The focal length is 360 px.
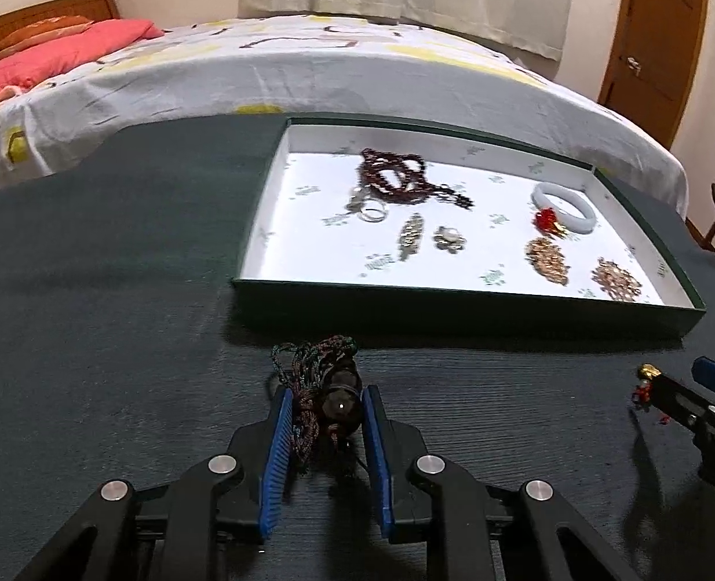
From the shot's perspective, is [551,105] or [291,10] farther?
[291,10]

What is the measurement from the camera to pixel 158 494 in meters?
0.065

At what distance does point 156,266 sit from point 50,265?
0.311ft

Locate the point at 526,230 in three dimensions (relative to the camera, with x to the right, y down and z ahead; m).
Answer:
(0.134, -0.048, 0.257)

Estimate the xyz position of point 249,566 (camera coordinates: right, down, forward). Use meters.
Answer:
(-0.036, 0.097, 0.094)

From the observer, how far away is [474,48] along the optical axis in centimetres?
97.7

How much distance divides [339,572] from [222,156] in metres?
0.321

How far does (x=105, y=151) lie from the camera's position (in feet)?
1.143

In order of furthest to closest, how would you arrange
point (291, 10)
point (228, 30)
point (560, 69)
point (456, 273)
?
point (560, 69), point (291, 10), point (228, 30), point (456, 273)

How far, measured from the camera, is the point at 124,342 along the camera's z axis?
151 mm

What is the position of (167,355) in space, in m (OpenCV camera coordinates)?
(-0.090, 0.030, 0.150)

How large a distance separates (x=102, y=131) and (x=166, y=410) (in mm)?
575

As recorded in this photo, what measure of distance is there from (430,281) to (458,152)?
17.5 centimetres

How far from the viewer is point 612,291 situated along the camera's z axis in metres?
0.217

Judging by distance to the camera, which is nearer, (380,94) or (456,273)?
(456,273)

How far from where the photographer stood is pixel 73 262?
185 millimetres

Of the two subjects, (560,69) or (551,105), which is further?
(560,69)

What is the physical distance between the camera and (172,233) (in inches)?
8.34

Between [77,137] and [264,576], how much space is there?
0.698m

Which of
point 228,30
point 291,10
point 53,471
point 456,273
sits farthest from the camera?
point 291,10

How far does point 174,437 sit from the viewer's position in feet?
0.407

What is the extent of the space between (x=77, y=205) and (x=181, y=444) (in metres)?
0.242

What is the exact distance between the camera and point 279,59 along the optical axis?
432 mm
